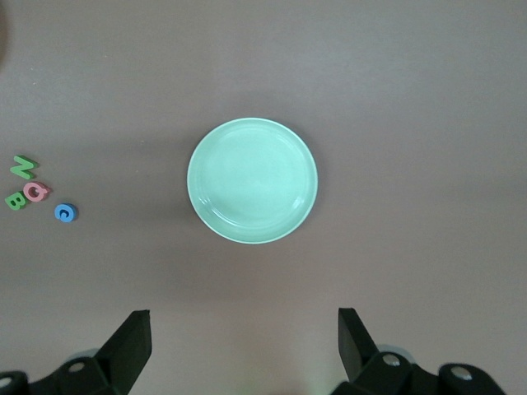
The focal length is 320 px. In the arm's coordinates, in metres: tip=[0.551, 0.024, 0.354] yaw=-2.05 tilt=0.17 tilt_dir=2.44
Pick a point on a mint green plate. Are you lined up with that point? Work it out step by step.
Mint green plate: pixel (251, 177)
Going straight down, the gripper lands at: (264, 175)
Offset right in the image ≈ -0.020 m
Offset up in the image ≈ -0.003 m
Image right, in the arm's axes = (cos(yaw), sin(yaw)) = (cos(-2.05), sin(-2.05)) = (-0.461, -0.887)
Image up, in the arm's axes = (-sin(yaw), cos(yaw)) = (0.887, -0.461)
Move = offset right × image right + offset up × image up = -0.020 × (-0.461, -0.887) + (-0.003) × (0.887, -0.461) = (0.007, 0.019) m
New position = tip + move = (0.551, 0.024) + (0.007, 0.019) = (0.558, 0.043) m
Length of the move = √(0.007² + 0.019²) = 0.02025 m
Lined up (within 0.02 m)? 0.02025 ≥ 0.02, so no
